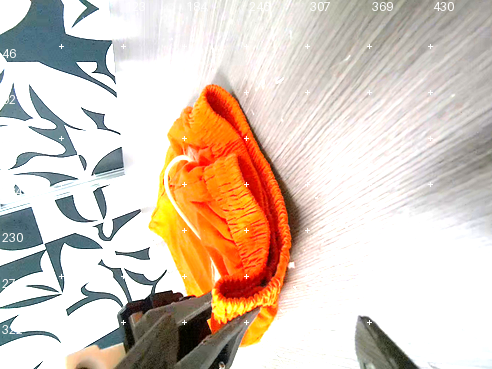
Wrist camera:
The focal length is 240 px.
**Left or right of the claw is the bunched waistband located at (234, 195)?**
Left, judging by the image.

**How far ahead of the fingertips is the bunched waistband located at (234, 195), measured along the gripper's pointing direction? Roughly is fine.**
Around 11 centimetres forward.

